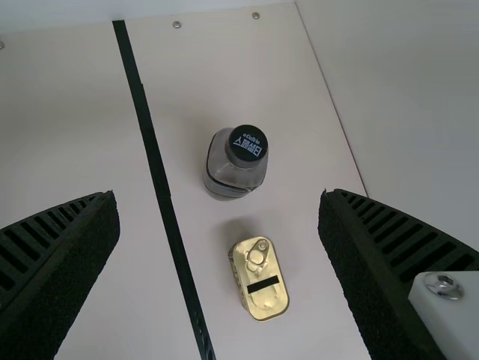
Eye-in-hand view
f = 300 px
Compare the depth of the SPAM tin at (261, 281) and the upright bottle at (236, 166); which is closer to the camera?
the upright bottle
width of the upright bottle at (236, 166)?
~6 cm
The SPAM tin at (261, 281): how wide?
~6 cm
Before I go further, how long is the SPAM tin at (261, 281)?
~10 cm
